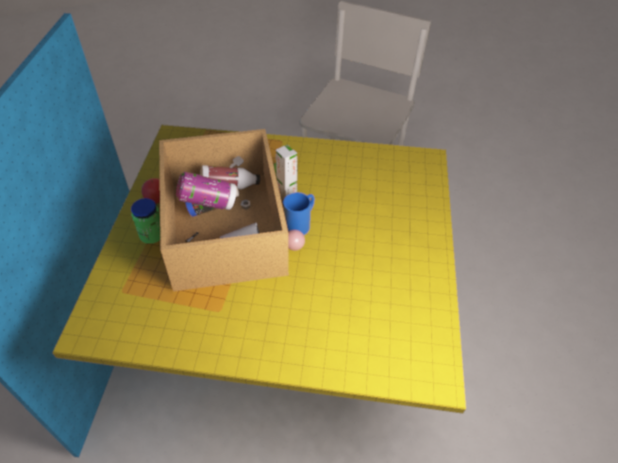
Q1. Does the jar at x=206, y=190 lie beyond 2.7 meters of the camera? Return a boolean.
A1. false

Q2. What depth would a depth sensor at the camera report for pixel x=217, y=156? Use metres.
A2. about 1.5 meters

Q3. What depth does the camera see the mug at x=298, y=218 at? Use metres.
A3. about 1.4 meters

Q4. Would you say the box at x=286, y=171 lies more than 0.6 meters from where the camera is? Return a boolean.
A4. true

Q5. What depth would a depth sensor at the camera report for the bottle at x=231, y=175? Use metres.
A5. about 1.5 meters

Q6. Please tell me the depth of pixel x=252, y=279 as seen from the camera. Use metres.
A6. about 1.4 meters

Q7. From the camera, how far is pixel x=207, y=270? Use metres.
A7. about 1.3 meters

